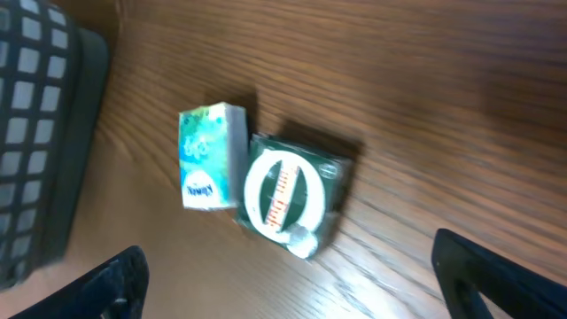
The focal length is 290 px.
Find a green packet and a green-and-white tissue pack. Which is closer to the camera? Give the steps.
Green packet: at (296, 176), depth ≈ 17.3 cm
Green-and-white tissue pack: at (213, 131), depth ≈ 20.3 cm
Comparison: 17.3 < 20.3
Closer to the camera: green packet
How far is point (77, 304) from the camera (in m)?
0.065
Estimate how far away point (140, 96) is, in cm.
30.2
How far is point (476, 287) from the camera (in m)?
0.076
